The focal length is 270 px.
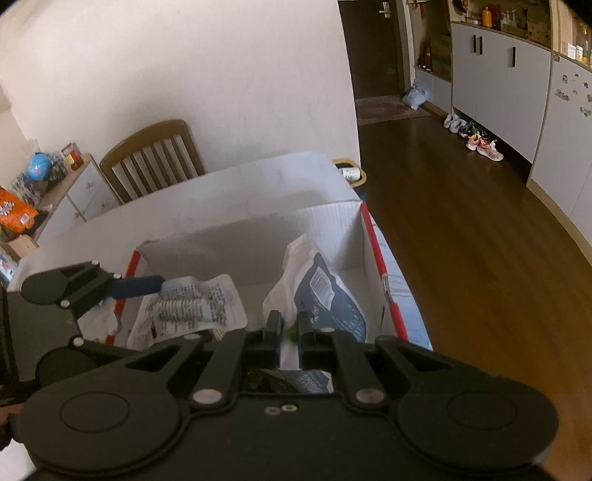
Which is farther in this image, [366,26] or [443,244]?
[366,26]

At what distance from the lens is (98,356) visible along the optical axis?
0.376 feet

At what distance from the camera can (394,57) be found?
1.98m

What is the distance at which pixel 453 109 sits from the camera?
1688 millimetres

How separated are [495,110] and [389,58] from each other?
1300mm

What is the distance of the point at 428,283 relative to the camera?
1035 millimetres

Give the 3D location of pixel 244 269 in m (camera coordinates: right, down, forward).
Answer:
(-0.051, 0.018, 0.306)

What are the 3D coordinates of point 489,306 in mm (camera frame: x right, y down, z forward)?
(800, 214, 883)

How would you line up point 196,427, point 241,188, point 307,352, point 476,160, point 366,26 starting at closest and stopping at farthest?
point 196,427 < point 307,352 < point 241,188 < point 476,160 < point 366,26

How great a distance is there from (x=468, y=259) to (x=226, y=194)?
3.529 feet

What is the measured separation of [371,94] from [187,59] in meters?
2.08

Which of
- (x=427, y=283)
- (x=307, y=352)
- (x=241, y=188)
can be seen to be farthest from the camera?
(x=427, y=283)

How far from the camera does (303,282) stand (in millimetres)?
143

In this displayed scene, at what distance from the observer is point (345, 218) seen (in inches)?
10.15

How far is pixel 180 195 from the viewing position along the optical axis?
20.64 inches

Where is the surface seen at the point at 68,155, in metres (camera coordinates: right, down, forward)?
(-0.952, -0.421, 0.841)

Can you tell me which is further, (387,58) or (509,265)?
(387,58)

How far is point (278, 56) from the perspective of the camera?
32.30 inches

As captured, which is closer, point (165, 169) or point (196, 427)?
point (196, 427)

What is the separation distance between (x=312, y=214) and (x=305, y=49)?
90.2 centimetres

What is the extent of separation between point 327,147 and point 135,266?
1052 millimetres

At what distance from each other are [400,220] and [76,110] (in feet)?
5.18

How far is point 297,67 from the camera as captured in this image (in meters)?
0.86
